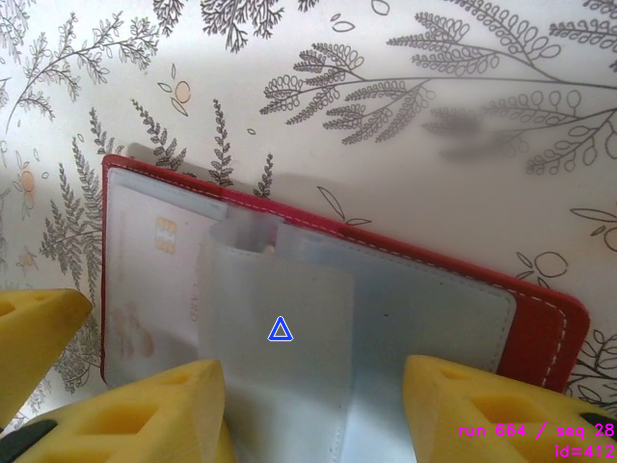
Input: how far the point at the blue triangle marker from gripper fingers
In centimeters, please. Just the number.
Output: 2.0
